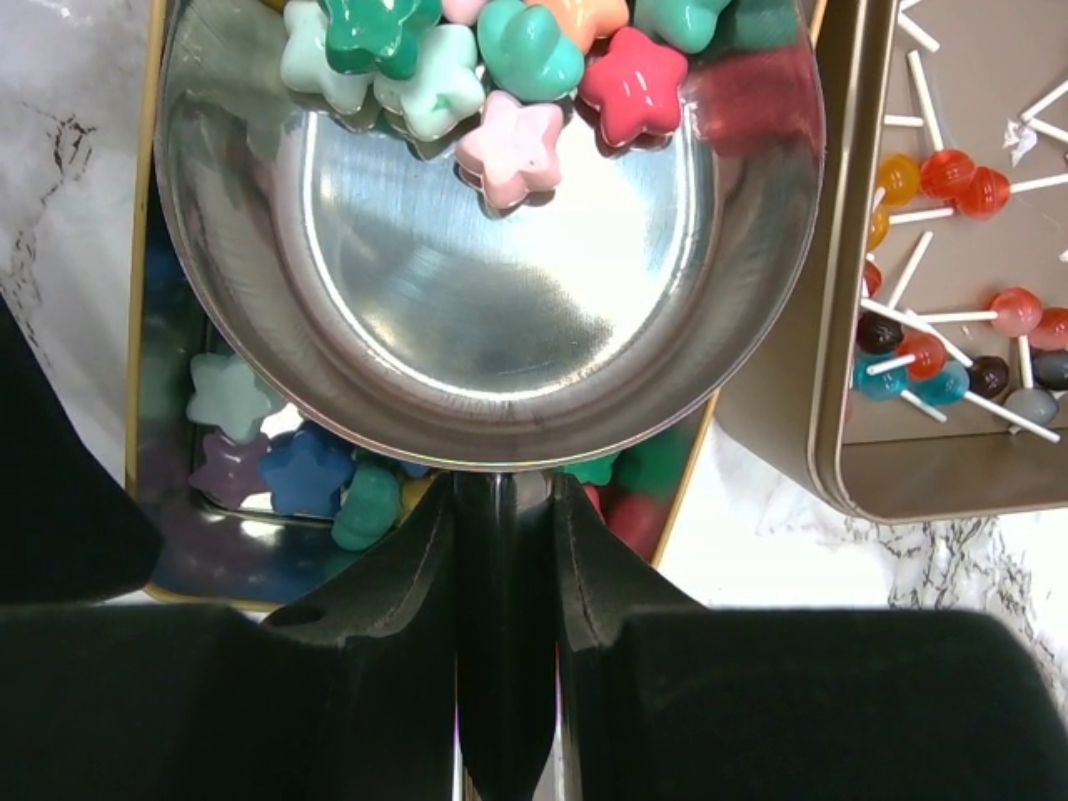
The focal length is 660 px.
Side to side, the width of the pink star located at [509, 151] is about 20 millimetres.
The camera depth at the pink star located at [509, 151] is 134 millimetres.
